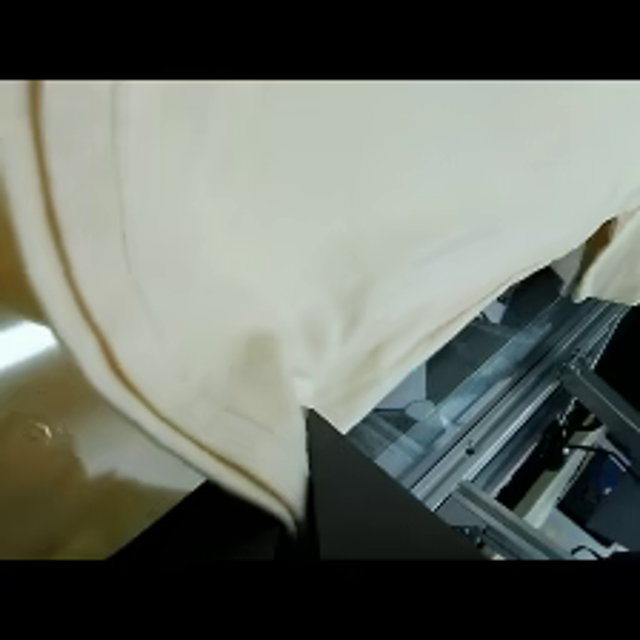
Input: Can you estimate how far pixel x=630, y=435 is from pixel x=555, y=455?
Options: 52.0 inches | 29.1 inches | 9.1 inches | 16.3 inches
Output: 9.1 inches
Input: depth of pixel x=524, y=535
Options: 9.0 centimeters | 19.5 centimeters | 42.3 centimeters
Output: 42.3 centimeters
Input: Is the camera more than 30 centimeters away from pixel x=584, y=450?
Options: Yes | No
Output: Yes
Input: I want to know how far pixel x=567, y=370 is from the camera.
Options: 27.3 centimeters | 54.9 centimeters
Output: 54.9 centimeters
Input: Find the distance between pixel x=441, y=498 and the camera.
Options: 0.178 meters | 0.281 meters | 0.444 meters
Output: 0.444 meters
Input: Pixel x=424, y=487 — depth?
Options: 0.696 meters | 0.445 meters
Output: 0.445 meters
